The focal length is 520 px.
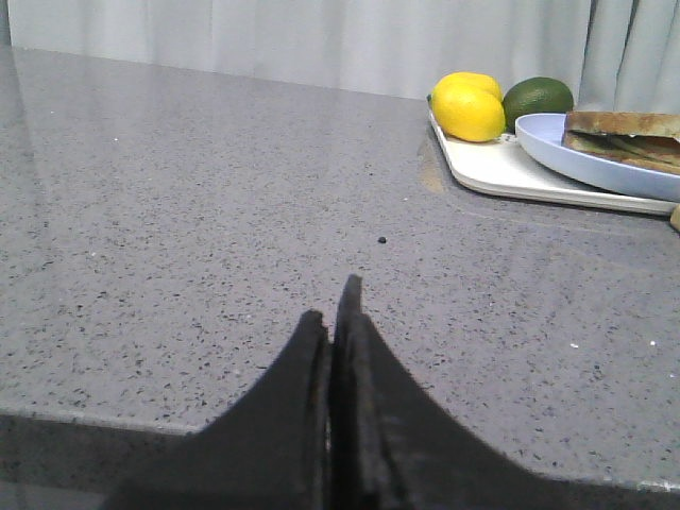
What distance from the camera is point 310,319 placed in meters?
0.117

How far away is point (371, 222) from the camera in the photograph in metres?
0.358

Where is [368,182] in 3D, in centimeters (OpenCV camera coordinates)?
(2.2, -4.0, 42.7)

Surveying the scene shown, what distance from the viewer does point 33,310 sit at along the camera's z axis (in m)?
0.235

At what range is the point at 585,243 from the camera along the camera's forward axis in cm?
36.5

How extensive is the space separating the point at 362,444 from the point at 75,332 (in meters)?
0.193

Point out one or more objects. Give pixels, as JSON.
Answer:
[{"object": "tray", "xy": [478, 169]}]

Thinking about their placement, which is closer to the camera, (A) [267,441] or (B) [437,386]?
(A) [267,441]

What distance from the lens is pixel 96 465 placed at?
7.41 inches

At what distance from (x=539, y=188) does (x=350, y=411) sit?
1.203 ft

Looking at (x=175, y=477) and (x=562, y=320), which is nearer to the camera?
(x=175, y=477)

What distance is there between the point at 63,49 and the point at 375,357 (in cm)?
82.1

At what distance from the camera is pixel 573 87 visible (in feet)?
2.378

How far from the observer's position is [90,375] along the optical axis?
0.204 metres

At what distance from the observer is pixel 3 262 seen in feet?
0.877

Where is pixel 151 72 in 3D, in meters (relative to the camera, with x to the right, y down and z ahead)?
(-0.256, -0.214, 0.707)

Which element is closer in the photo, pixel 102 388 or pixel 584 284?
pixel 102 388

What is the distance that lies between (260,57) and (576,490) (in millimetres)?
677
